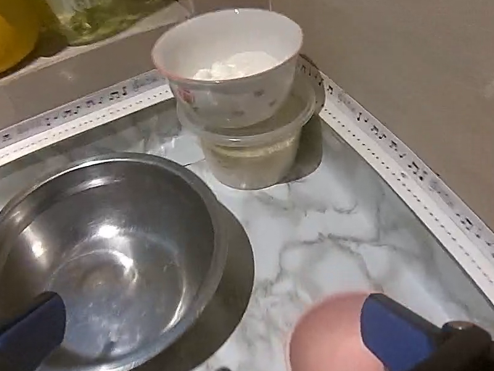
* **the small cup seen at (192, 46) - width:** 10.0 centimetres
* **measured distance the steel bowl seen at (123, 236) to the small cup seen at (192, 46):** 16.7 centimetres
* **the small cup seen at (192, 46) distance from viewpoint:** 36.1 centimetres
